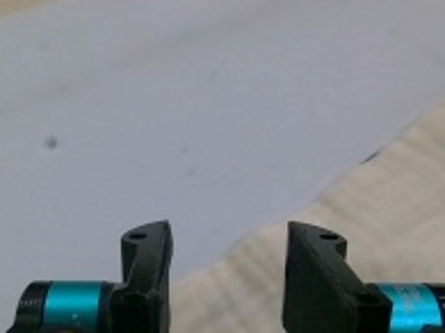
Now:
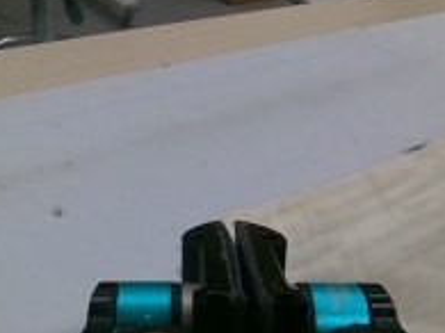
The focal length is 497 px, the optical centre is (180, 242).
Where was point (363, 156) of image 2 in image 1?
[403, 52]
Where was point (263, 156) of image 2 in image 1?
[284, 62]
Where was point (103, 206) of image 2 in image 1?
[102, 133]
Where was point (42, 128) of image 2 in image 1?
[29, 53]
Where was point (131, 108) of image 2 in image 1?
[129, 21]
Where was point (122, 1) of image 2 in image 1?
out of view
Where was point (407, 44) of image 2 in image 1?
out of view
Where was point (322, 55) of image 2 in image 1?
out of view
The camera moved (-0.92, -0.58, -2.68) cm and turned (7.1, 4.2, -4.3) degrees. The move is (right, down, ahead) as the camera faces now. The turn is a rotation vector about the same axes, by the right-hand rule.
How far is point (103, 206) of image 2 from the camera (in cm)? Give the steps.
In image 1: (102, 133)
Lens distortion: small
Without the rotation = (102, 133) rotated by (-7.1, -4.2, 4.3) degrees = (72, 188)
Disparity in x = 72 - 103 = -31 px
Pixels from centre = 72 - 180 = -108 px
Depth = (focal length × move right - pixels from centre × move ahead) / disparity = (497 × (-0.92) - (-108) × (-2.68)) / (-31) = (-457.24 - 289.44) / (-31) = -746.68 / (-31) = 24.1 cm
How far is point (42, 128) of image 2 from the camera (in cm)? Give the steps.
In image 1: (29, 53)
Lens distortion: small
Without the rotation = (29, 53) rotated by (-7.1, -4.2, 4.3) degrees = (7, 105)
Disparity in x = 7 - 42 = -35 px
Pixels from centre = 7 - 180 = -173 px
Depth = (focal length × move right - pixels from centre × move ahead) / disparity = (497 × (-0.92) - (-173) × (-2.68)) / (-35) = (-457.24 - 463.64) / (-35) = -920.88 / (-35) = 26.3 cm
